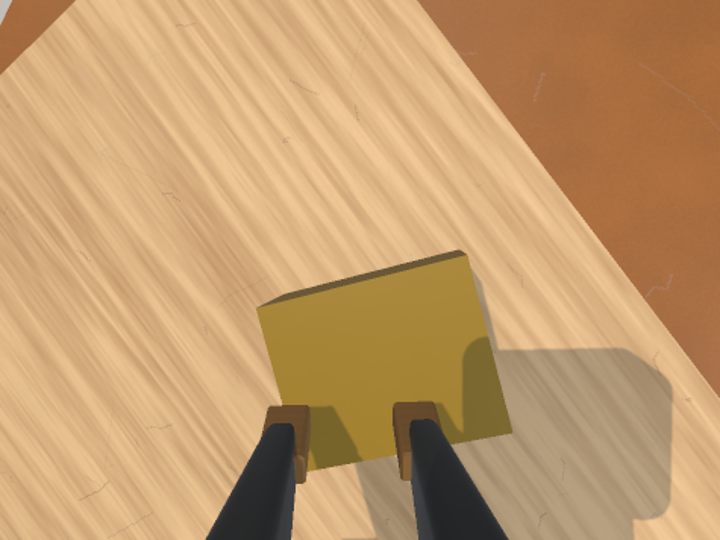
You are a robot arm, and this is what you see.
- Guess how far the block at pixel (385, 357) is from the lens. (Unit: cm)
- about 12.7 cm
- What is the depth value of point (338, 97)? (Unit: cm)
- about 14.9 cm
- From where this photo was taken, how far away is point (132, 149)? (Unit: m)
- about 0.160 m
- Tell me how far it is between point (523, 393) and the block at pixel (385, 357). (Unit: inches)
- about 2.1 in
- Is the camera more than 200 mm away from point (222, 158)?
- no
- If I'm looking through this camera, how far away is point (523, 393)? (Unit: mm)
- about 150 mm
